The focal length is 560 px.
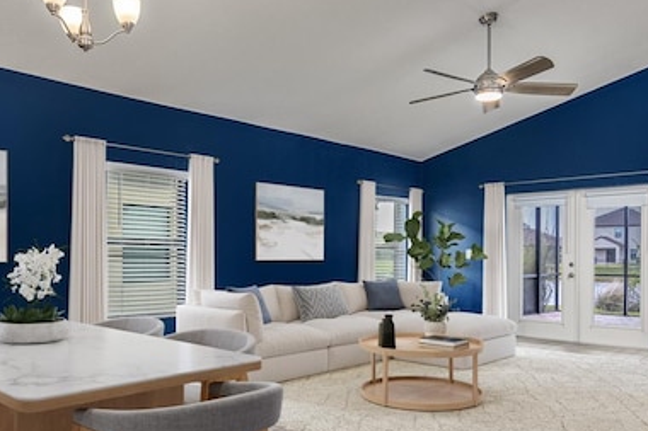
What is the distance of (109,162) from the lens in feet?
17.2

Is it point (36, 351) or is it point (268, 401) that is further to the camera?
point (36, 351)

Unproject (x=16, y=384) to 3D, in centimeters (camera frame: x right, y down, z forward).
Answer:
(-88, 48, 154)

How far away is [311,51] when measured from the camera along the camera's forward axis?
5.17 m

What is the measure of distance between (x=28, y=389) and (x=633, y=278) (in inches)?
287

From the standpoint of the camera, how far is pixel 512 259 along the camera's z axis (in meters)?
8.06

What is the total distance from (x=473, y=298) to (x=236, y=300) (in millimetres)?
4496

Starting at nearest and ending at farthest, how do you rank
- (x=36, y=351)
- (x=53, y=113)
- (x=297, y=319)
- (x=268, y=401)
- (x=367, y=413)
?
1. (x=268, y=401)
2. (x=36, y=351)
3. (x=367, y=413)
4. (x=53, y=113)
5. (x=297, y=319)

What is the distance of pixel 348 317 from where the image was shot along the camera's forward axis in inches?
240

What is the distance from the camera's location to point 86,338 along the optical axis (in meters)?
2.43

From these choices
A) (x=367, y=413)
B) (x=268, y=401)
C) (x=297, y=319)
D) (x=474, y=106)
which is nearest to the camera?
(x=268, y=401)

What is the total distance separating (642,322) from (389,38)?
186 inches

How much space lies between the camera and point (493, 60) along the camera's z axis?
5953 millimetres

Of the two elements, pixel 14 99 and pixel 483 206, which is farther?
pixel 483 206

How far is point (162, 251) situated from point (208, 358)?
3.90 meters

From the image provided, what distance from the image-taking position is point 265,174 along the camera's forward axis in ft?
21.5

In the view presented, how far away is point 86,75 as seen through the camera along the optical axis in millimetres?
4857

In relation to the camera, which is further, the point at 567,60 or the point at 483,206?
the point at 483,206

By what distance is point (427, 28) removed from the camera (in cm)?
509

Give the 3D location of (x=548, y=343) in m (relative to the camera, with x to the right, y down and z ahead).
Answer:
(2.97, 1.71, 7.36)

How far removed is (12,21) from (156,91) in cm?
149

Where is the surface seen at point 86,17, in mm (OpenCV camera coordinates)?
(-1117, -920, 2676)

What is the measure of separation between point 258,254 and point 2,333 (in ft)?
13.8
